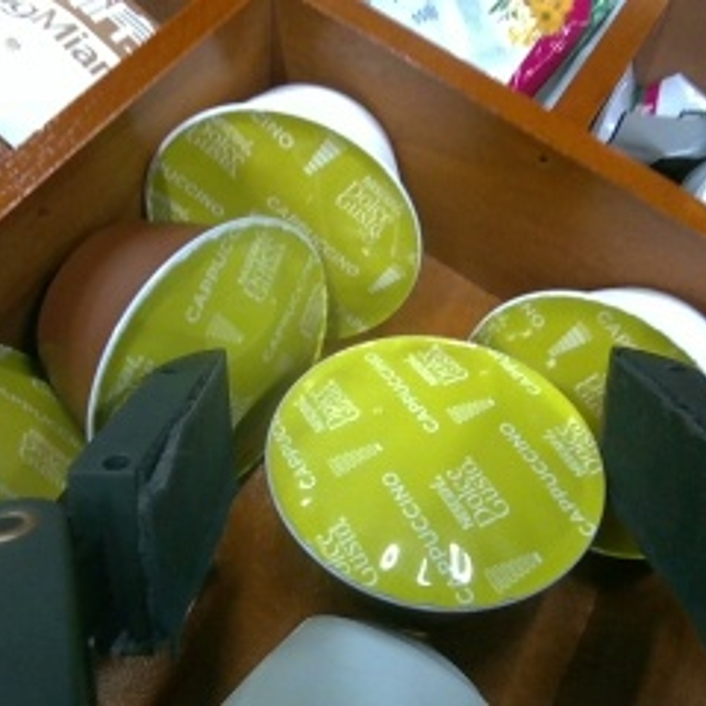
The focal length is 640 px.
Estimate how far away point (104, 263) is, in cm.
10.1
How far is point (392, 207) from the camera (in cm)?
11.2
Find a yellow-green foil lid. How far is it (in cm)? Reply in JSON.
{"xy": [245, 160], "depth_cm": 11.0}
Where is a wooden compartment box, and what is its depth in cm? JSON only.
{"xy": [548, 213], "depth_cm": 12.5}
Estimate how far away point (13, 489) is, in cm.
8.0
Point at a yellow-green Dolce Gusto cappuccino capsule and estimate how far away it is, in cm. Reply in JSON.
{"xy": [436, 466], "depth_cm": 9.8}
